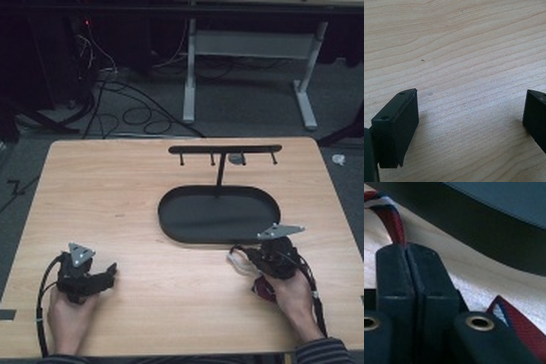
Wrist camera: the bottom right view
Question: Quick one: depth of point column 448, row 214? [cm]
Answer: about 12.1cm

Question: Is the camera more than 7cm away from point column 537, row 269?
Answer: yes

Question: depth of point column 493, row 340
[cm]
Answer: about 7.0cm

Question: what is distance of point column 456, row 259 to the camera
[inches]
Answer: about 5.1in

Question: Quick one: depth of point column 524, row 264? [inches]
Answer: about 5.0in

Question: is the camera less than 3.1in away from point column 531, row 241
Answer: no

